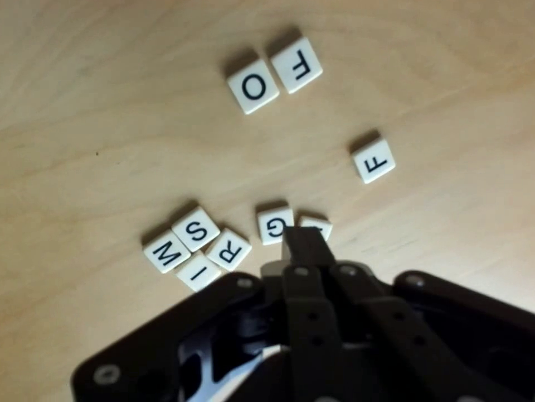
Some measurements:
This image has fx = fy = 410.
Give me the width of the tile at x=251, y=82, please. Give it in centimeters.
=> About 1.9 centimeters
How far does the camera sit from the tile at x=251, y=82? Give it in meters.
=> About 0.186 meters
